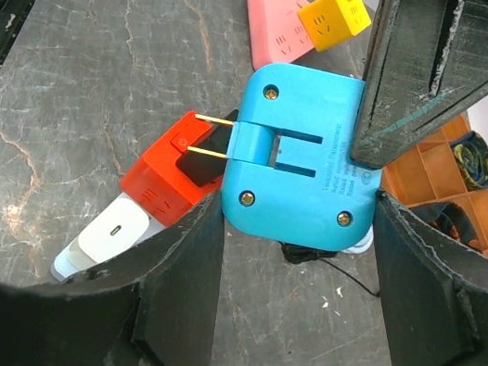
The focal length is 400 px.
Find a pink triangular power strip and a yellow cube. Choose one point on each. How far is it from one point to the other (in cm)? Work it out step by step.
Pink triangular power strip: pixel (281, 43), depth ≈ 47.7 cm
Yellow cube: pixel (335, 18), depth ≈ 48.8 cm
Gap in the image plane ≈ 7.3 cm
Depth gap = 48.8 - 47.7 = 1.1 cm
Total distance = sqrt(gap in the image plane^2 + depth gap^2) = sqrt(7.3^2 + 1.1^2) = 7.4 cm
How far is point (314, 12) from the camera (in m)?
0.498
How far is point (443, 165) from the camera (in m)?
0.606
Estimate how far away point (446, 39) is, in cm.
13.8
